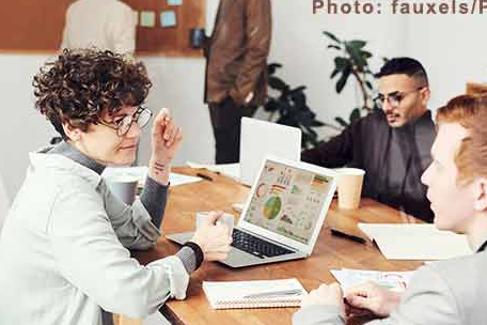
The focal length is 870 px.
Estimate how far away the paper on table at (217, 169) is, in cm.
353.7
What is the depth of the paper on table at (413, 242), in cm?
244.5
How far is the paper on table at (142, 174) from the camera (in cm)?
334.0
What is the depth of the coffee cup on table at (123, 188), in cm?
280.7
